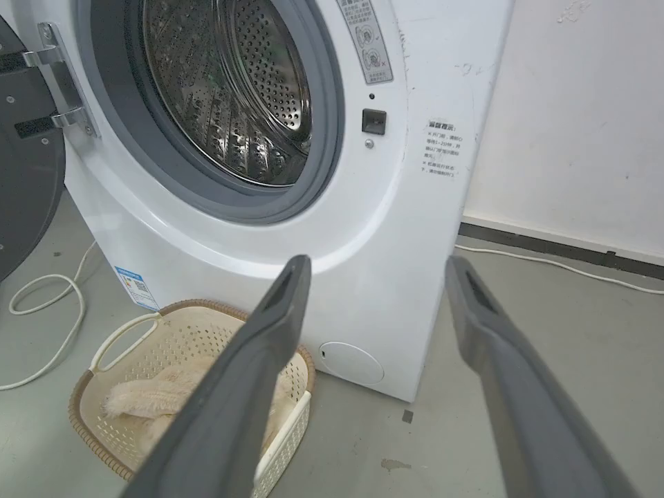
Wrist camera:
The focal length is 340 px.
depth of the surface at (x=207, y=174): 53 cm
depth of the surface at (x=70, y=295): 82 cm
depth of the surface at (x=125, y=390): 47 cm
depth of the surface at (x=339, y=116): 33 cm
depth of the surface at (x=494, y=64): 23 cm
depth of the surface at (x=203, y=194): 49 cm
